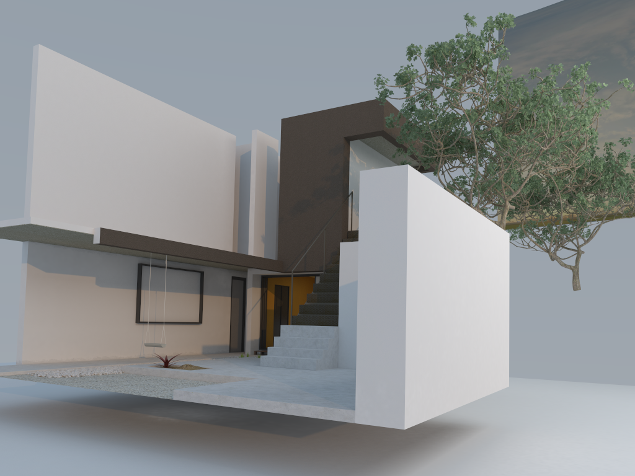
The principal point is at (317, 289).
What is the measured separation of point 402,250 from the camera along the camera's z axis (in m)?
4.91

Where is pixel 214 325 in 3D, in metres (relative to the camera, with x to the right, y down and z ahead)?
(-2.62, 0.90, 13.90)

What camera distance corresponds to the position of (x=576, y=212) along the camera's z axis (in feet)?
50.0

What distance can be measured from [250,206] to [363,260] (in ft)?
31.1

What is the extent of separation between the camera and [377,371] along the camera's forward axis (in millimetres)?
4958

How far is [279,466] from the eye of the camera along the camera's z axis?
19.4 ft

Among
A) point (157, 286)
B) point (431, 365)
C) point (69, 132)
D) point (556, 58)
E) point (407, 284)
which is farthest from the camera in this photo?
point (556, 58)

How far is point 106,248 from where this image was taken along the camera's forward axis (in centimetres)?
1050

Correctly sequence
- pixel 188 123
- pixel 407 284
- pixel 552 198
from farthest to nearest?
1. pixel 552 198
2. pixel 188 123
3. pixel 407 284

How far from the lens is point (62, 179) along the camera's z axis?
10.3m

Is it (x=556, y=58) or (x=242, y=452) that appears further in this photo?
(x=556, y=58)

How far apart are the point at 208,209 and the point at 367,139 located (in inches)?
169

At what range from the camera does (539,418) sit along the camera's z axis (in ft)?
30.6

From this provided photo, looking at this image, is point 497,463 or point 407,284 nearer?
point 407,284

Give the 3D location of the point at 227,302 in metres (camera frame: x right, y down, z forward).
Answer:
(-2.35, 0.33, 14.36)

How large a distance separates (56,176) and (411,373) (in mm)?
8302

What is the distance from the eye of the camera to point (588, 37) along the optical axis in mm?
20755

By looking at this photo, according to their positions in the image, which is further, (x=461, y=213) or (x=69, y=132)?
(x=69, y=132)

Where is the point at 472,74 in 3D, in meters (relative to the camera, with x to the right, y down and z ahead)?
(2.48, -3.45, 8.74)

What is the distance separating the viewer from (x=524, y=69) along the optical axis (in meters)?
22.4

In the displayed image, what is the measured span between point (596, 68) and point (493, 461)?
19.4 m

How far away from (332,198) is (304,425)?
235 inches

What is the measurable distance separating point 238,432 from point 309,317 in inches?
127
